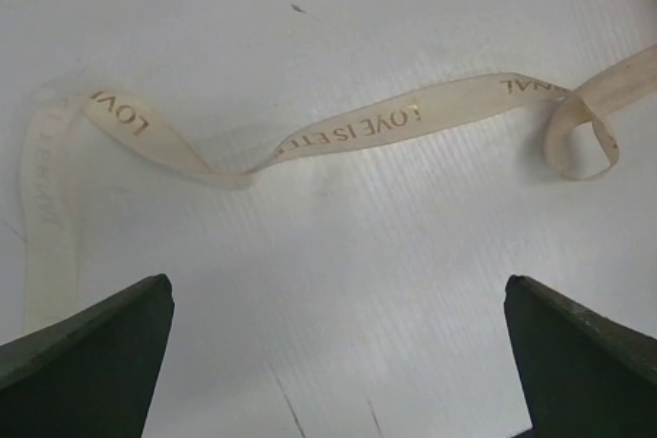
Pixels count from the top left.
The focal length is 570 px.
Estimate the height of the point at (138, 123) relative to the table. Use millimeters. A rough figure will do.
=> The point at (138, 123) is 0 mm above the table.
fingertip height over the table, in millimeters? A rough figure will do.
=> To bring its tips level with the table, the hand must descend 155 mm.
